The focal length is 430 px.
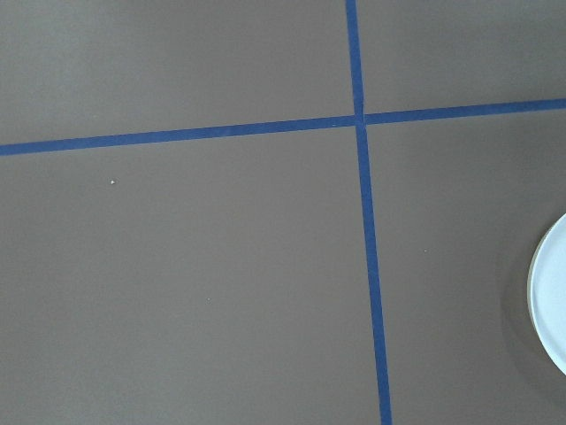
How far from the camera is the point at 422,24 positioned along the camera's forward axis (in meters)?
0.414

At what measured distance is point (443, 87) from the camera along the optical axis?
410mm

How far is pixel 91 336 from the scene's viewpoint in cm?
39.2

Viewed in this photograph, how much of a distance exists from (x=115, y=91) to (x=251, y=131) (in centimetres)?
13.5

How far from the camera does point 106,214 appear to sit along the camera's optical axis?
400 millimetres

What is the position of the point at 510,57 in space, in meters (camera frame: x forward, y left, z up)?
(0.411, -0.181, 0.147)

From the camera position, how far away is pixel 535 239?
1.313ft

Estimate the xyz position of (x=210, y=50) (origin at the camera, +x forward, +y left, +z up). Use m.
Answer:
(0.411, 0.105, 0.154)

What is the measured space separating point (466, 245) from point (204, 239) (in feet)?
0.792

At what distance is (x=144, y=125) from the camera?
0.406m

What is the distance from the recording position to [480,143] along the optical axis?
15.98 inches

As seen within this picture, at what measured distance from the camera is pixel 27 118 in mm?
406

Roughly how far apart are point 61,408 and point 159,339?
107 mm

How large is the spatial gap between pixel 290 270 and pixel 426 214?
13.6 centimetres

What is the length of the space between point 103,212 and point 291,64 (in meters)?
0.224

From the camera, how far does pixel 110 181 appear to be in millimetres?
402

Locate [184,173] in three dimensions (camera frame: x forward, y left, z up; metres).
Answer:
(0.403, 0.128, 0.037)

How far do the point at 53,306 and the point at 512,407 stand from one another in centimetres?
42.8
